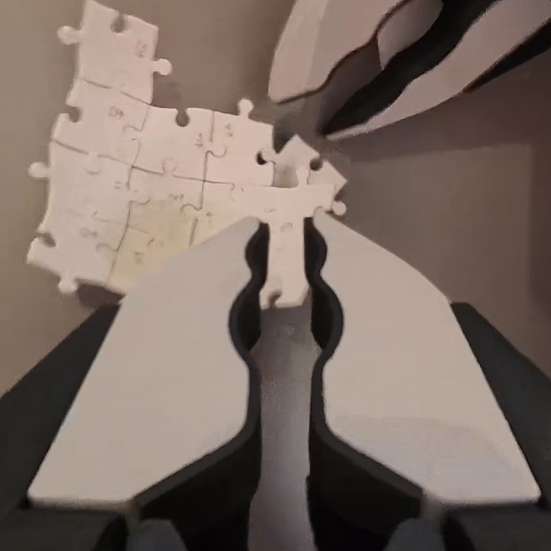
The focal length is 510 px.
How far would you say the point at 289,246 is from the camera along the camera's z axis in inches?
8.06

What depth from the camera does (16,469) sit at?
0.07 meters

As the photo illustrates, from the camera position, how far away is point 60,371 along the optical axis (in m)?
0.08

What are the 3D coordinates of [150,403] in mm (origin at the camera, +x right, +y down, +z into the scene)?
(-18, 19, 77)

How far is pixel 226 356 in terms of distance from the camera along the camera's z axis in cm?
8.4

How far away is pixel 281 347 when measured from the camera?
0.21 meters

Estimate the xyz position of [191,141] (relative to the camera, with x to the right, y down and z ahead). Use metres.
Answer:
(-0.032, -0.053, 0.199)

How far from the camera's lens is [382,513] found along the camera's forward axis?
6.9 cm

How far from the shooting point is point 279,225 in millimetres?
203

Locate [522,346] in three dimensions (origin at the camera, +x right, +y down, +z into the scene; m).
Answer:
(0.111, 0.032, 0.224)

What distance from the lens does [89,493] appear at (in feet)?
0.21

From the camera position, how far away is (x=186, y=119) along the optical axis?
0.20m
